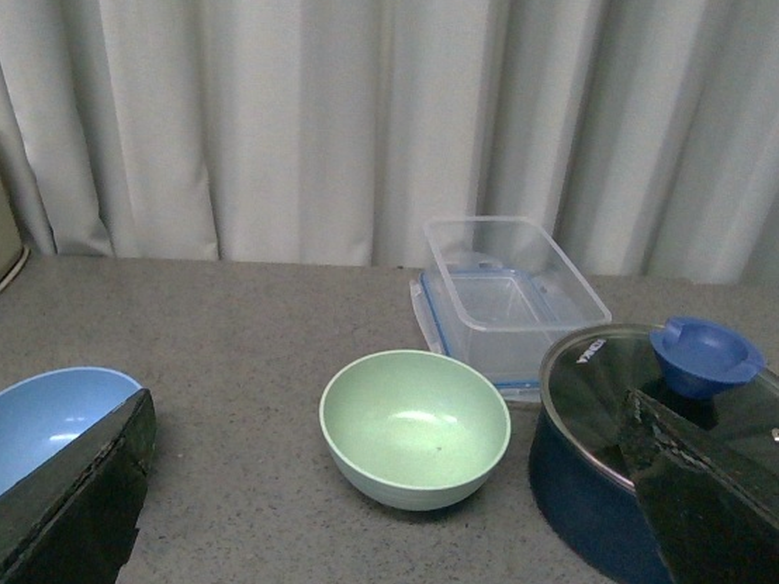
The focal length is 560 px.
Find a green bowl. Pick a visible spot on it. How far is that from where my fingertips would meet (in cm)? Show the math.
Where the fingertips would meet: pixel (373, 403), depth ≈ 10.0 cm
Green bowl: pixel (415, 424), depth ≈ 44.4 cm
Ahead = object depth - fingertip depth = 44.4 - 10.0 = 34.4 cm
Right of the fingertips ≈ 6.0 cm
Down from the fingertips ≈ 9.4 cm
Distance = sqrt(ahead^2 + right^2 + down^2) = sqrt(34.4^2 + 6.0^2 + 9.4^2) = 36.2 cm
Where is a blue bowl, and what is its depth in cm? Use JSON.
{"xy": [42, 411], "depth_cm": 42.7}
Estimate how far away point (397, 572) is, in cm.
35.2
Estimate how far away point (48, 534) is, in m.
0.069
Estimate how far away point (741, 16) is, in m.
0.548
